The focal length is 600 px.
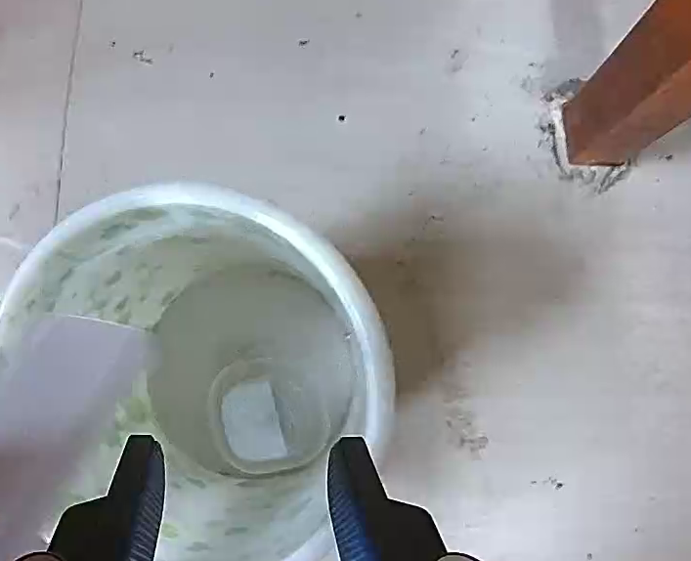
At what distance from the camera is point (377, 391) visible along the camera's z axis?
9.12 inches

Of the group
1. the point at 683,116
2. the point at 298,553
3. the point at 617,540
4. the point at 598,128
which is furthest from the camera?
the point at 617,540

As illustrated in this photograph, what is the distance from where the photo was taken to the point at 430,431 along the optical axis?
395mm

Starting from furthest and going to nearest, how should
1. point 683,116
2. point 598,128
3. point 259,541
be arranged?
point 598,128 > point 683,116 > point 259,541

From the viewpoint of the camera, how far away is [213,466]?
1.244ft

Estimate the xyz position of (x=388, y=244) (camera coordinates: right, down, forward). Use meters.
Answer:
(0.029, -0.024, 0.407)

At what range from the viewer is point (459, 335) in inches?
15.76

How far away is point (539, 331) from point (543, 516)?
0.429 ft

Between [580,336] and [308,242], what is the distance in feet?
0.820

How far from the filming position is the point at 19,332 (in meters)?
0.243

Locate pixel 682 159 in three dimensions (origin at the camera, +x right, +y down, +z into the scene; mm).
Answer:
(265, -94, 407)

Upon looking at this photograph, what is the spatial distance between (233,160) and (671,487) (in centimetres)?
40.7

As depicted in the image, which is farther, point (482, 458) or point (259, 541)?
point (482, 458)

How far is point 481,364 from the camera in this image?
1.308 feet

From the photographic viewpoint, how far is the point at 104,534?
83 millimetres

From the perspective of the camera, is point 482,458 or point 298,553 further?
point 482,458

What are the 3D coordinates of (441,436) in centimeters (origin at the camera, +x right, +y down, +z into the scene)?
(6.7, 10.4, 39.5)

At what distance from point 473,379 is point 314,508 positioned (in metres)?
0.175

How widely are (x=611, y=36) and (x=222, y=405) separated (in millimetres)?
407

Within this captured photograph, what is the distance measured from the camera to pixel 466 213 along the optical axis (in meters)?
0.407

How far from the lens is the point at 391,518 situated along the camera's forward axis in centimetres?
9.5

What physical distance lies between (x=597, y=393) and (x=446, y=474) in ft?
0.401

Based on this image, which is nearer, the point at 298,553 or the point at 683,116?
the point at 298,553
